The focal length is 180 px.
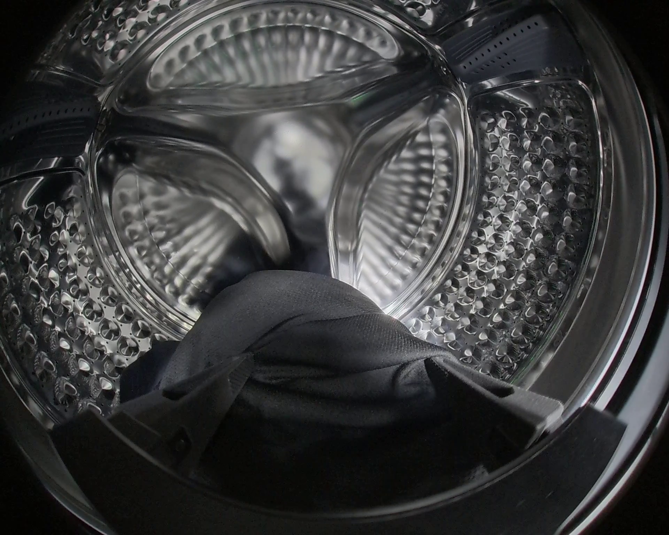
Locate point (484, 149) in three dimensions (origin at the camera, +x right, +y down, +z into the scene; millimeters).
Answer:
(214, -166, 180)

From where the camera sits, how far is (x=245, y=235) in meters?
0.169

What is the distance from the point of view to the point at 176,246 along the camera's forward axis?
0.159 m

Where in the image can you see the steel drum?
(530, 209)

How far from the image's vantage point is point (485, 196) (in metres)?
0.206

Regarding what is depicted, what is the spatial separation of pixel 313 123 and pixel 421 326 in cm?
30.0

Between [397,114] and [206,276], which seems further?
[206,276]

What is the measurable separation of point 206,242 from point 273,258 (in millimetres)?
76

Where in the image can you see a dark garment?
(314, 342)

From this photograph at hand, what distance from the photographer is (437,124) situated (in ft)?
0.585

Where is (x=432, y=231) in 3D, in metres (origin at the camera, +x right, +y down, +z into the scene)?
(0.160, -0.057, 0.267)

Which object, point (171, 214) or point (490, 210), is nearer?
point (171, 214)

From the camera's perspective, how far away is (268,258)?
0.178 metres

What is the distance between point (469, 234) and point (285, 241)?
267 mm

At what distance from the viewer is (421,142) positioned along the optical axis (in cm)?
19.0

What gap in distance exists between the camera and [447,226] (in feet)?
0.861

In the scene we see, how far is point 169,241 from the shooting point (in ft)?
0.502

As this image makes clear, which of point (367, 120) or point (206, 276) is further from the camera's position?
point (206, 276)

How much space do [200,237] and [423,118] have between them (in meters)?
0.291
